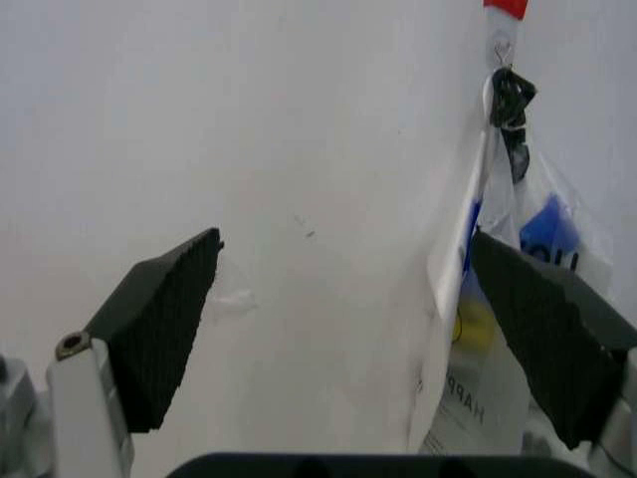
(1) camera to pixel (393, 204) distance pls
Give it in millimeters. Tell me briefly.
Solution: The camera sees pixel (393, 204) at a depth of 418 mm.
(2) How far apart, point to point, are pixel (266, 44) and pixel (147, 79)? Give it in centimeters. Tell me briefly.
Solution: The 3D distance between pixel (266, 44) and pixel (147, 79) comes to 14.2 cm.
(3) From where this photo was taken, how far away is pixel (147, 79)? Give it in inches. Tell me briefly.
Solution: Relative to the camera, pixel (147, 79) sits at a depth of 14.6 in.
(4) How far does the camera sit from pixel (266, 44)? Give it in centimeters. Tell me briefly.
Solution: The distance from the camera to pixel (266, 44) is 38.1 cm.
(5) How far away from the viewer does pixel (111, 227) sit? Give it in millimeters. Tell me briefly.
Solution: Seen from the camera, pixel (111, 227) lies at a depth of 384 mm.
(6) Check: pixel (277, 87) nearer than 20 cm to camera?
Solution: no
